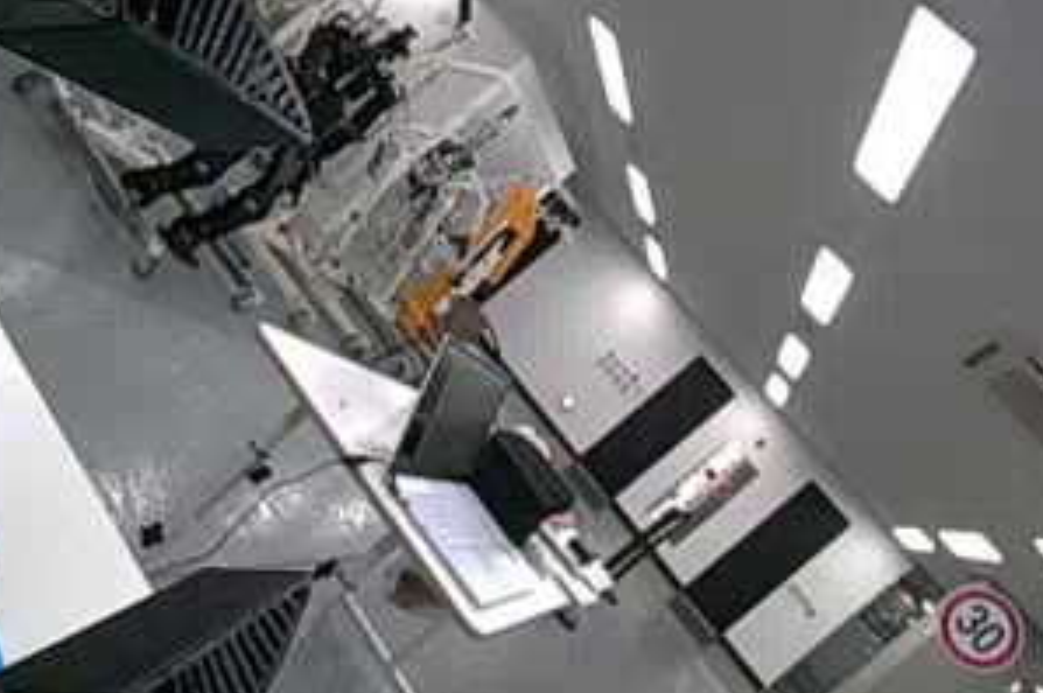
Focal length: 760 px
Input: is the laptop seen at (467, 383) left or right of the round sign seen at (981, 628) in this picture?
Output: Left.
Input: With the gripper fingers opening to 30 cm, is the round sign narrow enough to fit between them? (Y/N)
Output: N.
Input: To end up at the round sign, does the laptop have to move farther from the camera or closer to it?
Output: Farther.
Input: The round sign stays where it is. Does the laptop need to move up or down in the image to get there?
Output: Down.
